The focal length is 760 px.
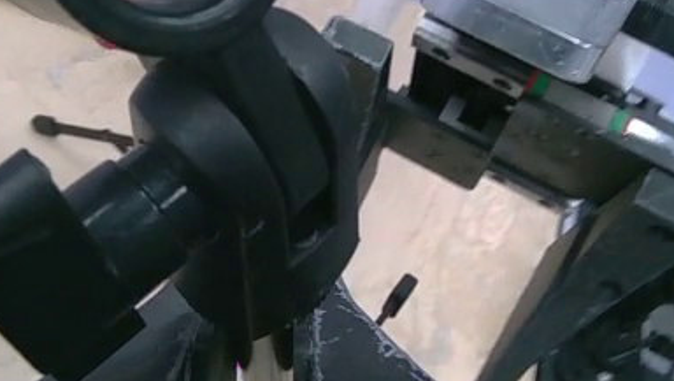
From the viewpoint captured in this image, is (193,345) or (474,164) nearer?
(193,345)

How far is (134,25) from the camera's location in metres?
0.07

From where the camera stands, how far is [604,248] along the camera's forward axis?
0.721ft

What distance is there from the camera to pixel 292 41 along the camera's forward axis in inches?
3.39

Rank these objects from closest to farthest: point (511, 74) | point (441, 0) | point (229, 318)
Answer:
1. point (229, 318)
2. point (441, 0)
3. point (511, 74)

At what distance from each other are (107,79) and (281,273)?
574 mm

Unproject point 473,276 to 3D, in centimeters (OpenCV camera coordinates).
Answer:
(11.3, 7.0, 64.2)

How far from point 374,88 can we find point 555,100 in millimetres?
51

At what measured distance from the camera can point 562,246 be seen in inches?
9.91

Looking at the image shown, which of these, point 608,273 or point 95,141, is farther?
point 95,141

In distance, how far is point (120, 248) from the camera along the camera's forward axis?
7.8 centimetres

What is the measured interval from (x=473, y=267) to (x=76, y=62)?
1.240 feet

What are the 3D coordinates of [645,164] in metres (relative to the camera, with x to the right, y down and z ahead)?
(0.082, -0.007, 0.205)

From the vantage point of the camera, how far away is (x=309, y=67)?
87 millimetres

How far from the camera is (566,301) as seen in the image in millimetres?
238

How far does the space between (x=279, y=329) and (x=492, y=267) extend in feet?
1.88

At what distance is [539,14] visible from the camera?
15.9 centimetres

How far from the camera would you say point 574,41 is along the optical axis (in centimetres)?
16.0

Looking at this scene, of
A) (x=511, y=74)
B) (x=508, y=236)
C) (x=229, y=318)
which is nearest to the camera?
(x=229, y=318)

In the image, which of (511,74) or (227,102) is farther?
(511,74)

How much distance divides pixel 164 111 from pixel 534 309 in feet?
0.62

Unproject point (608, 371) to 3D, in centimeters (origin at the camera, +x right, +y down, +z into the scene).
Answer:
(21.5, 14.3, 62.3)

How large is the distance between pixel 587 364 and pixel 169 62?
1.972ft
